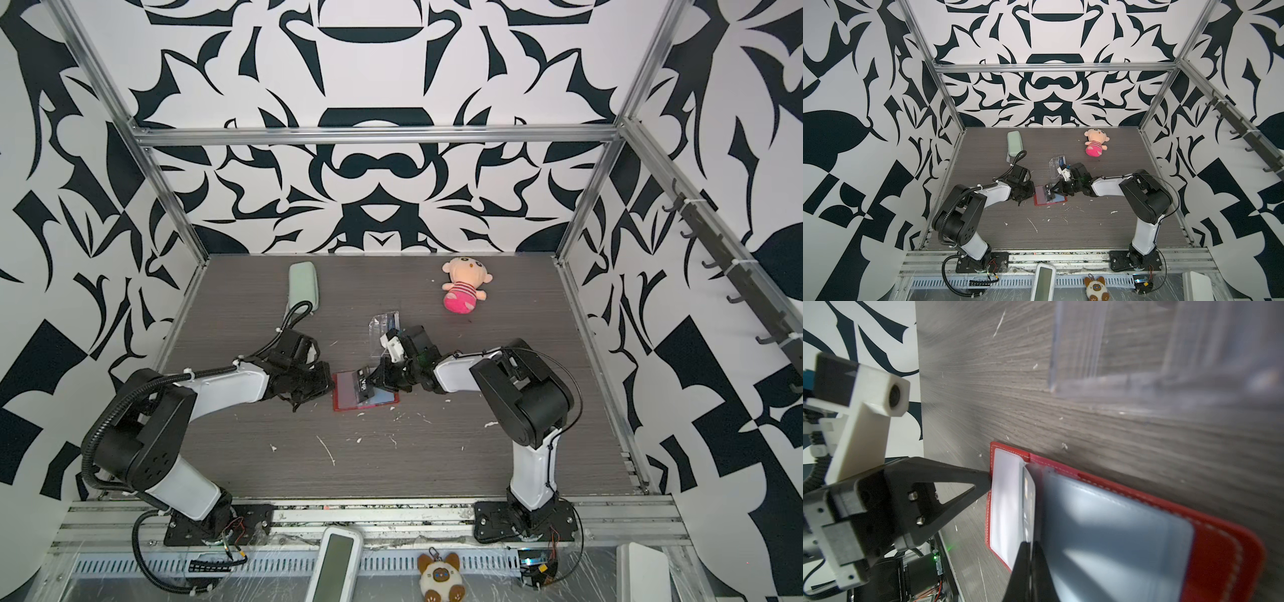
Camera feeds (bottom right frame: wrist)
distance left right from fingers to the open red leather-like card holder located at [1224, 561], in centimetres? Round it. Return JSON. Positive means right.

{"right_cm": 6}

